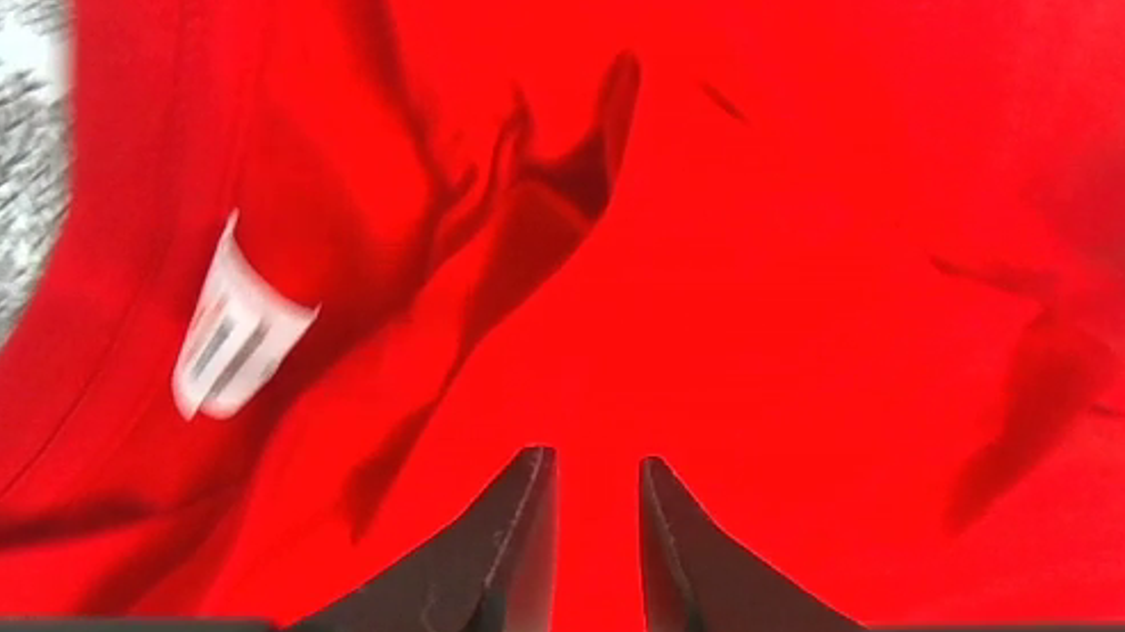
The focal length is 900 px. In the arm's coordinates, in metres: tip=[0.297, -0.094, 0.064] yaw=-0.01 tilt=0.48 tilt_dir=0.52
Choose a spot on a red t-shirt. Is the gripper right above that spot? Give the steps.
Red t-shirt: at (811, 156)
Going straight down, the gripper lands at: (512, 347)
Error right in the image: about 0.067 m
Error up in the image: about 0.028 m
Image right, in the arm's axes = (cos(yaw), sin(yaw)) = (cos(-0.01), sin(-0.01)) = (1.000, -0.010)
Image up, in the arm's axes = (-sin(yaw), cos(yaw)) = (0.010, 1.000)
Move = error right * image right + error up * image up = 0.067 * (1.000, -0.010) + 0.028 * (0.010, 1.000) = (0.067, 0.027) m
Goal = tip + move = (0.297, -0.094) + (0.067, 0.027) = (0.364, -0.067) m
Length of the move = sqrt(0.067^2 + 0.027^2) = 0.072 m
Lined up (within 0.02 m)? 0.072 >= 0.02, so no
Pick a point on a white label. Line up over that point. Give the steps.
White label: at (247, 322)
Going straight down, the gripper lands at: (512, 347)
Error right in the image: about -0.046 m
Error up in the image: about 0.026 m
Image right, in the arm's axes = (cos(yaw), sin(yaw)) = (cos(-0.01), sin(-0.01)) = (1.000, -0.010)
Image up, in the arm's axes = (-sin(yaw), cos(yaw)) = (0.010, 1.000)
Move = error right * image right + error up * image up = -0.046 * (1.000, -0.010) + 0.026 * (0.010, 1.000) = (-0.046, 0.026) m
Goal = tip + move = (0.297, -0.094) + (-0.046, 0.026) = (0.251, -0.068) m
Length of the move = sqrt((-0.046)^2 + 0.026^2) = 0.053 m
Lined up to begin with (within 0.02 m)? 0.053 >= 0.02, so no
